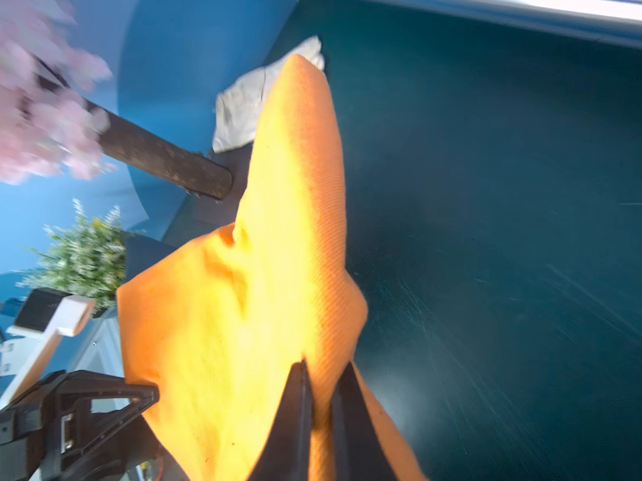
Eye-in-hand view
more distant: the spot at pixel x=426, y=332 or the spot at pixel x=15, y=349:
spot at pixel x=426, y=332
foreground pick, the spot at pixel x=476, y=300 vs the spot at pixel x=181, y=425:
spot at pixel x=181, y=425
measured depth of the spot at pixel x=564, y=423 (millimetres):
254
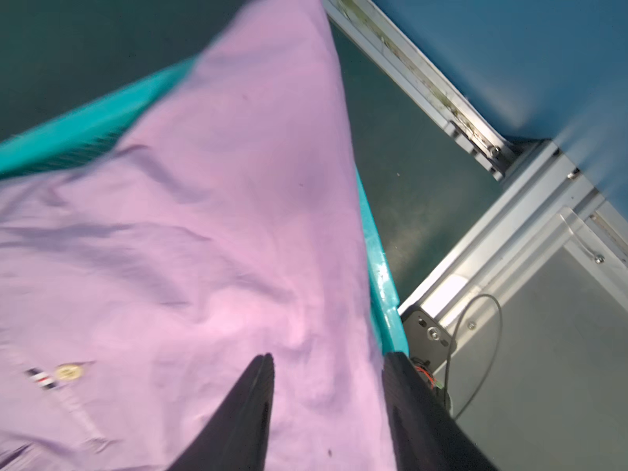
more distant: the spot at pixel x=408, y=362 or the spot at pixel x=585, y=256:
spot at pixel x=585, y=256
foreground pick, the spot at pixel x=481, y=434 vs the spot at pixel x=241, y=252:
spot at pixel x=241, y=252
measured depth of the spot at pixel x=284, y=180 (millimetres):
193
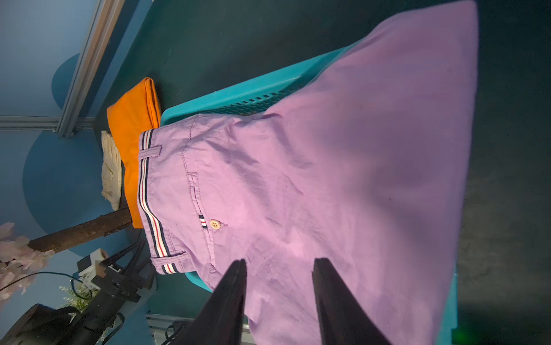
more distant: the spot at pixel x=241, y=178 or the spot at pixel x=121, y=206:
spot at pixel x=121, y=206
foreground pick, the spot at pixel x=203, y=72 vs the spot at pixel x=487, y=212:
spot at pixel x=487, y=212
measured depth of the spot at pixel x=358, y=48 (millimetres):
125
